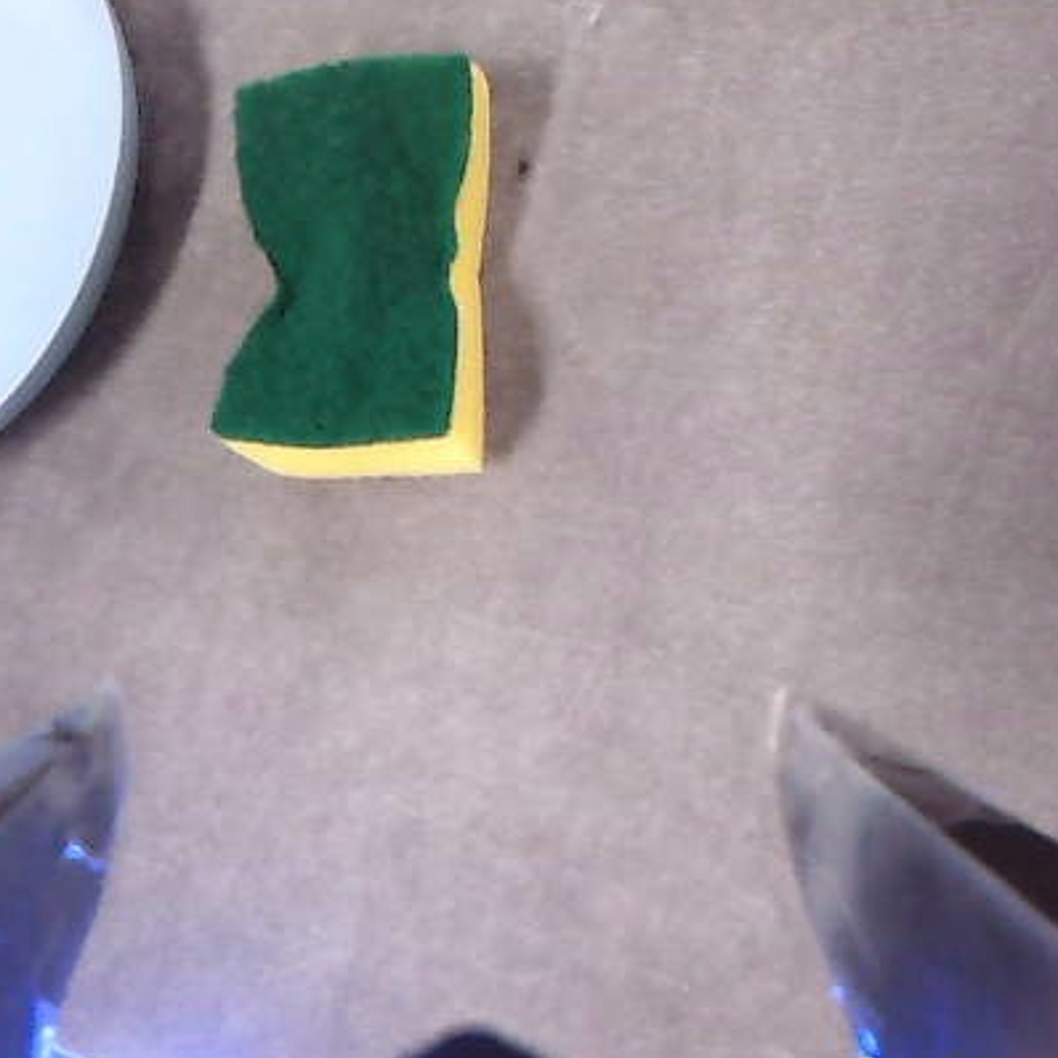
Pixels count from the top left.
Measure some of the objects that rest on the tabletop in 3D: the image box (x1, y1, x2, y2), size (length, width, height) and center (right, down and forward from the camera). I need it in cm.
- green and yellow sponge: [213, 56, 489, 478]; [10.1, 6.6, 3.7]; [-4.0, -6.3, 30.3] cm

